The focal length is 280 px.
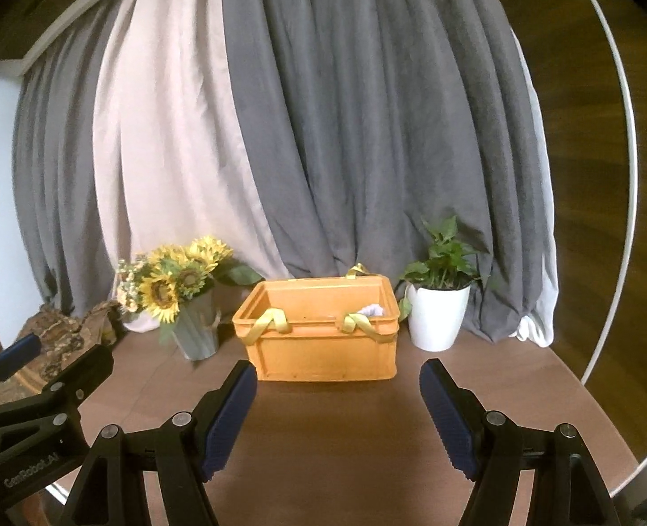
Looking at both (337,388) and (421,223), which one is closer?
(337,388)

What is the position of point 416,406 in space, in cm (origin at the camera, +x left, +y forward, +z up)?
(-15.6, 40.0, -24.1)

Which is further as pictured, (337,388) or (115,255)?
(115,255)

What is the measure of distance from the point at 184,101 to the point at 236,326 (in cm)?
53.1

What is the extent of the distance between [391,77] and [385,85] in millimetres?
82

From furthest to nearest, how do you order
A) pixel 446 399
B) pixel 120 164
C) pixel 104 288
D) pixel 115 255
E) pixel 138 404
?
pixel 104 288, pixel 115 255, pixel 120 164, pixel 138 404, pixel 446 399

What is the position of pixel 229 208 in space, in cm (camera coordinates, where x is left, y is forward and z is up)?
(21.8, 60.6, 13.0)

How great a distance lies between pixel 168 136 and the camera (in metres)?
0.55

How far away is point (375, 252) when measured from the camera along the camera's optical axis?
2.008ft

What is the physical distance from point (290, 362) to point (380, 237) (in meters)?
0.32

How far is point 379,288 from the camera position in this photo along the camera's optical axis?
1.949 feet

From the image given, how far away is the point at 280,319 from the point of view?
0.44 m

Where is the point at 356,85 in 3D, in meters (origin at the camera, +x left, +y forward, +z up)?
(-0.065, 0.509, 0.390)

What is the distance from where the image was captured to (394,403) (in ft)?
1.36

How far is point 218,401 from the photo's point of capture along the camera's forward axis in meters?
0.08

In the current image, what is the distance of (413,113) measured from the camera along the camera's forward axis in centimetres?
53.2

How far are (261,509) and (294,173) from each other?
0.60 meters

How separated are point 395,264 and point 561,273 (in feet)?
1.32

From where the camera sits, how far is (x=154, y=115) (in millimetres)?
518

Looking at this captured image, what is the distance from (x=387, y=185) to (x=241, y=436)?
1.784 ft

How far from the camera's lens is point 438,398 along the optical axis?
0.08m

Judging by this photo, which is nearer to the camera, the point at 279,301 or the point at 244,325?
the point at 244,325

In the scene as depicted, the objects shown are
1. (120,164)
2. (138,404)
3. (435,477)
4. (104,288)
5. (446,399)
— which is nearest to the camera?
(446,399)
